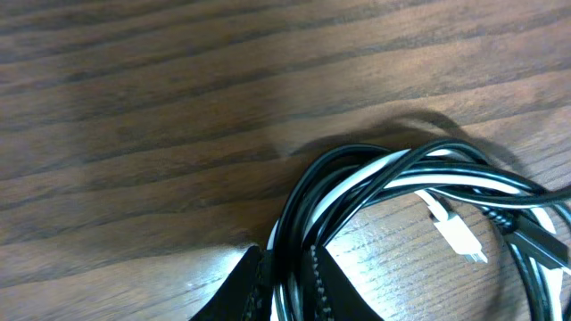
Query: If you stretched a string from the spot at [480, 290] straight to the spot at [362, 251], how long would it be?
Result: 0.065 m
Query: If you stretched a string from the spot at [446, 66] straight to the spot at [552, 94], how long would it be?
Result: 0.052 m
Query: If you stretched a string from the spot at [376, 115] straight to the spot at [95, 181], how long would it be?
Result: 0.097 m
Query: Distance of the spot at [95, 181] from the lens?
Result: 0.091 m
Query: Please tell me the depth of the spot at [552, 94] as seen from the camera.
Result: 0.118 m
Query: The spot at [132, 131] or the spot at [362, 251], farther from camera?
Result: The spot at [362, 251]
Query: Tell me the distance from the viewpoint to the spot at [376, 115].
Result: 0.105 m
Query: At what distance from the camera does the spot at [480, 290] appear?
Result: 0.132 m
